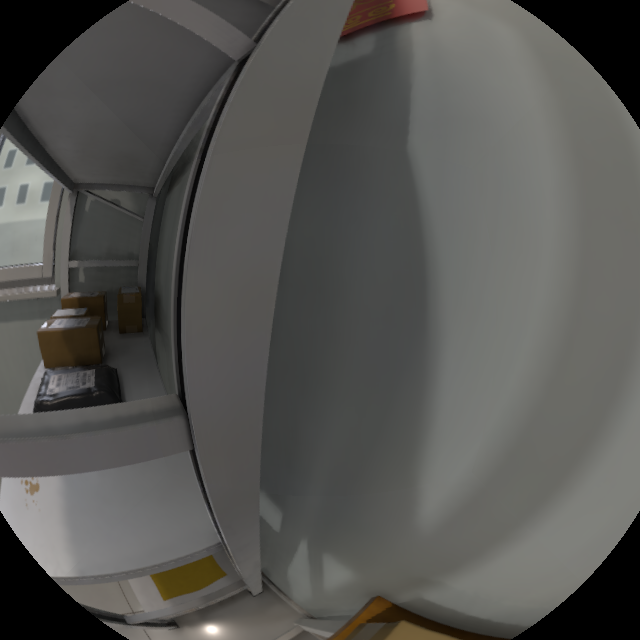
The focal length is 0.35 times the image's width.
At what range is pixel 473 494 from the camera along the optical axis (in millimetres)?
77

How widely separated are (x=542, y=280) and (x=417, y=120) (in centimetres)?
11.0

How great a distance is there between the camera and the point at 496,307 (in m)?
0.077

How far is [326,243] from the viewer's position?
14.0 cm

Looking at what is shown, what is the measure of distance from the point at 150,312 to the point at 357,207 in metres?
1.122

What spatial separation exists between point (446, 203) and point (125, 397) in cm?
60.2

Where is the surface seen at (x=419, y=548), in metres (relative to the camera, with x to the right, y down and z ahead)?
(0.075, 0.171, 0.093)

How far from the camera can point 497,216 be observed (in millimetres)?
71

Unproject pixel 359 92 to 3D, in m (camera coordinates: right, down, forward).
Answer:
(0.030, -0.173, 0.106)

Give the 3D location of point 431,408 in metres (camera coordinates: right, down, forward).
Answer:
(0.057, 0.045, 0.099)

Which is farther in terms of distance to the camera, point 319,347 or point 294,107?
point 319,347

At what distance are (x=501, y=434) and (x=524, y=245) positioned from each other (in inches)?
3.43

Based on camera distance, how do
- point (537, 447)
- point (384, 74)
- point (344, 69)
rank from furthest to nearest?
point (344, 69)
point (384, 74)
point (537, 447)

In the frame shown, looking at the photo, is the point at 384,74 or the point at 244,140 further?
the point at 384,74

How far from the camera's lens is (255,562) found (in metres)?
0.185

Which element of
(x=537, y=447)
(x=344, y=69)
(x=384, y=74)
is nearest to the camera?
(x=537, y=447)

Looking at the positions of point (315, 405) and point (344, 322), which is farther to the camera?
point (315, 405)

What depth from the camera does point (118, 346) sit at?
1.697 feet

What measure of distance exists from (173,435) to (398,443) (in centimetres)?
11.9

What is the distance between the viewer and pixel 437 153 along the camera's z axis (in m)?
0.084

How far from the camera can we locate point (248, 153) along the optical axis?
0.209 ft

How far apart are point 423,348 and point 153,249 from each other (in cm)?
111.8

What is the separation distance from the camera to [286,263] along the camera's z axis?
168 mm
